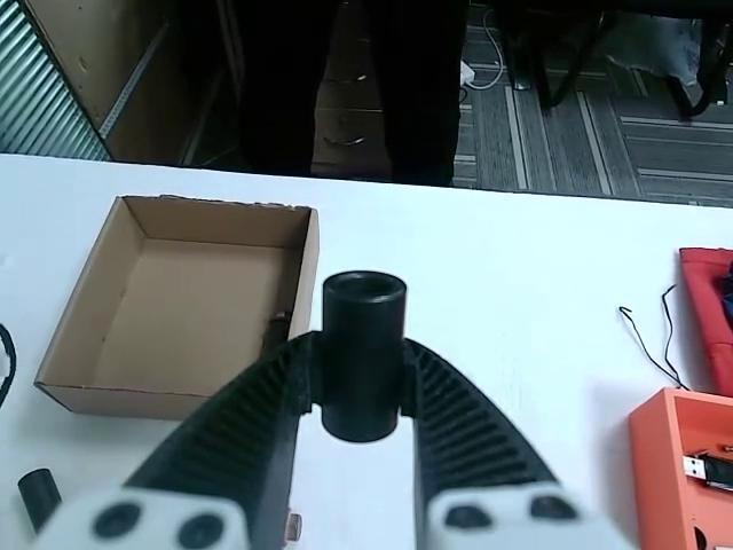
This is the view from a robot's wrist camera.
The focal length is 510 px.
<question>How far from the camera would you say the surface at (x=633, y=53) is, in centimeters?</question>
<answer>160.8 centimeters</answer>
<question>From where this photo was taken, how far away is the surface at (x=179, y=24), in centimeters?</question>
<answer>142.7 centimeters</answer>
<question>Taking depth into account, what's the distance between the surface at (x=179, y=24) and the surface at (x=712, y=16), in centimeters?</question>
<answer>139.0 centimeters</answer>
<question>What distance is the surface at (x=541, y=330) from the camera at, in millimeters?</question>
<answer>385 millimeters</answer>
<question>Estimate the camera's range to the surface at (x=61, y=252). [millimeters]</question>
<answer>416 millimeters</answer>
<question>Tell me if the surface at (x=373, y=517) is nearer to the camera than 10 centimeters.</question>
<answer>no</answer>
